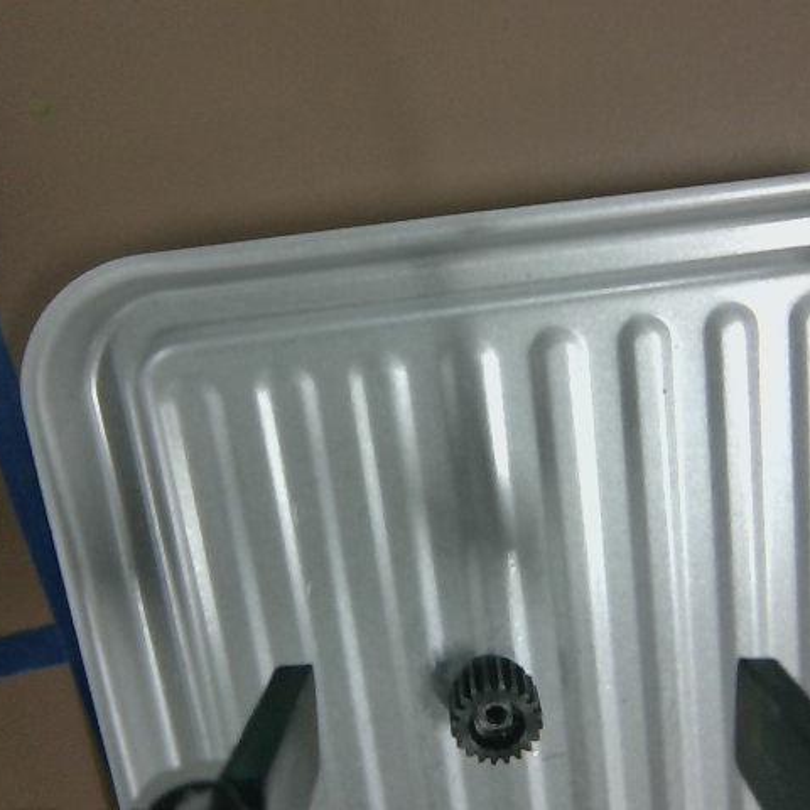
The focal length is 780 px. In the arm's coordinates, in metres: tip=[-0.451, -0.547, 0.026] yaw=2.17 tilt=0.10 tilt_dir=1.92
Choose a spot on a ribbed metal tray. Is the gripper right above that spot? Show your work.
Ribbed metal tray: at (616, 442)
Going straight down, the gripper lands at: (500, 627)
Gap right in the picture ~ 0.028 m
Gap up in the picture ~ 0.045 m
Picture right, in the arm's axes = (cos(yaw), sin(yaw)) = (cos(2.17), sin(2.17)) = (-0.564, 0.826)
Picture up, in the arm's axes = (-sin(yaw), cos(yaw)) = (-0.826, -0.564)
Move = gap right * picture right + gap up * picture up = 0.028 * (-0.564, 0.826) + 0.045 * (-0.826, -0.564) = (-0.053, -0.002) m
Goal = tip + move = (-0.451, -0.547) + (-0.053, -0.002) = (-0.504, -0.549) m
Distance to move = sqrt((-0.053)**2 + (-0.002)**2) = 0.053 m
Lined up (within 0.02 m)? 0.053 >= 0.02, so no
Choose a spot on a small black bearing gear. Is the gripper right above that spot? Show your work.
Small black bearing gear: at (496, 716)
Going straight down, the gripper lands at: (500, 627)
Gap right in the picture ~ -0.002 m
Gap up in the picture ~ -0.019 m
Picture right, in the arm's axes = (cos(yaw), sin(yaw)) = (cos(2.17), sin(2.17)) = (-0.564, 0.826)
Picture up, in the arm's axes = (-sin(yaw), cos(yaw)) = (-0.826, -0.564)
Move = gap right * picture right + gap up * picture up = -0.002 * (-0.564, 0.826) + (-0.019) * (-0.826, -0.564) = (0.017, 0.009) m
Goal = tip + move = (-0.451, -0.547) + (0.017, 0.009) = (-0.434, -0.538) m
Distance to move = sqrt(0.017**2 + 0.009**2) = 0.019 m
Lined up (within 0.02 m)? 0.019 < 0.02, so yes
